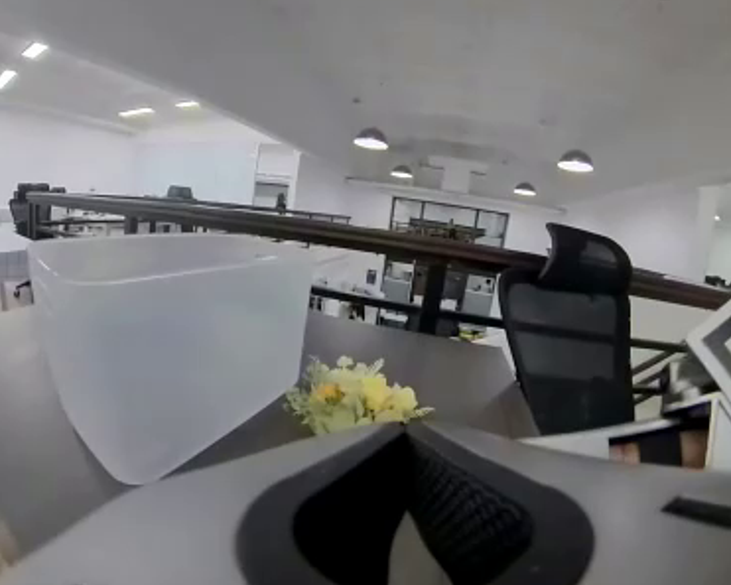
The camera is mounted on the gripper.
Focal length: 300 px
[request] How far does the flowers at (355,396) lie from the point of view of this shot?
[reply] Around 14.3 inches
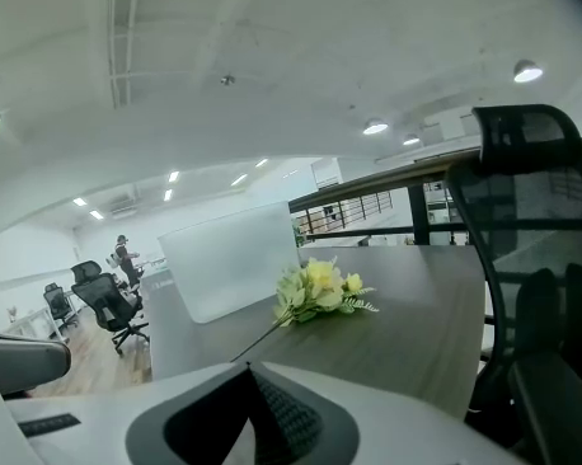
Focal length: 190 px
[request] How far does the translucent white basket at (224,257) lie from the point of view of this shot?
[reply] Around 16.4 inches
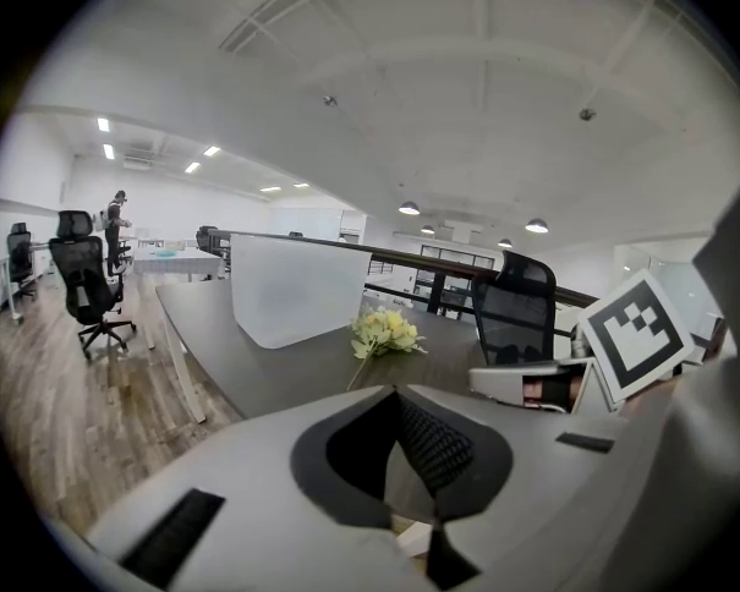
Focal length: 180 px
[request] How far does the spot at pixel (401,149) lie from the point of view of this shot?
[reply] Around 133.4 inches
